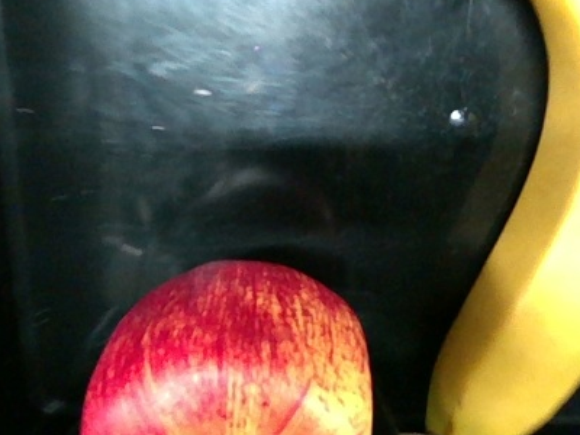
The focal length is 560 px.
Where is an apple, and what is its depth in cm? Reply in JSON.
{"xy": [225, 424], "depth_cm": 10.5}
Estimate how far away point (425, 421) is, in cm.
19.7
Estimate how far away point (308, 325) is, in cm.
12.0
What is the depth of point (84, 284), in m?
0.20
